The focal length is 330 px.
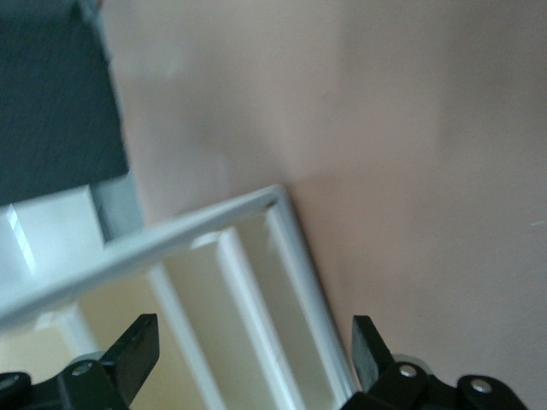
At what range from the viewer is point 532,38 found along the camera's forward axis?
0.590 feet

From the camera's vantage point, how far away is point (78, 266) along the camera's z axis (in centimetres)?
24.5

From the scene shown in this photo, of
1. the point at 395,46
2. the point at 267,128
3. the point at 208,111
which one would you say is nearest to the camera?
the point at 395,46

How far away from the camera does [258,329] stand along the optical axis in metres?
0.318

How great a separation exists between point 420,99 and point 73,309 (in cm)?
28.0

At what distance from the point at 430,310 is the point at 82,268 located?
0.918 ft

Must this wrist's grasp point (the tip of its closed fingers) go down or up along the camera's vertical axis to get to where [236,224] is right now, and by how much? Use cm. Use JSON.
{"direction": "up", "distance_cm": 4.8}

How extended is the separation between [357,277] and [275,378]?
0.425 feet

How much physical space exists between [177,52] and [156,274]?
313 mm

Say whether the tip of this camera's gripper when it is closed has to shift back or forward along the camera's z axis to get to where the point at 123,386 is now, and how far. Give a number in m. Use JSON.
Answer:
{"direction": "back", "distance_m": 0.047}

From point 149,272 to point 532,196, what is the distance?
274mm

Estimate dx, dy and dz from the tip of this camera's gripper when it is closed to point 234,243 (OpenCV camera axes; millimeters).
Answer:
(-27, -31, 137)

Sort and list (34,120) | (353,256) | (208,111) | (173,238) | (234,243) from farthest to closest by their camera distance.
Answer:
1. (34,120)
2. (208,111)
3. (353,256)
4. (234,243)
5. (173,238)

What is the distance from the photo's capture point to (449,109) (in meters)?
0.220

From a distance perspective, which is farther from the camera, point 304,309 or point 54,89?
point 54,89

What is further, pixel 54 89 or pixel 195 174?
pixel 54 89

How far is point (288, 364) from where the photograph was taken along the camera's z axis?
1.052 feet

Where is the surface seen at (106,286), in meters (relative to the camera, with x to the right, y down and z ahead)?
(-0.124, 0.057, 0.240)

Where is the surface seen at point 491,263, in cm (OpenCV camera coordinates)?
(15.2, 3.9, 23.2)

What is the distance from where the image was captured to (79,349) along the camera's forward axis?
0.221m

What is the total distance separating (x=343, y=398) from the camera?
384 millimetres

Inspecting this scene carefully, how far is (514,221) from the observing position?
21.3 centimetres

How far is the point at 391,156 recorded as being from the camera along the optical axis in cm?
26.3

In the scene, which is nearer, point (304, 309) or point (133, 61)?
point (304, 309)

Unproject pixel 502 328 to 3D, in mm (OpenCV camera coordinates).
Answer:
(166, 88, 241)

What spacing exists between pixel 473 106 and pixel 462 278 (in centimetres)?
12.7

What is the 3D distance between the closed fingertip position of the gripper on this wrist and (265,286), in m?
0.158
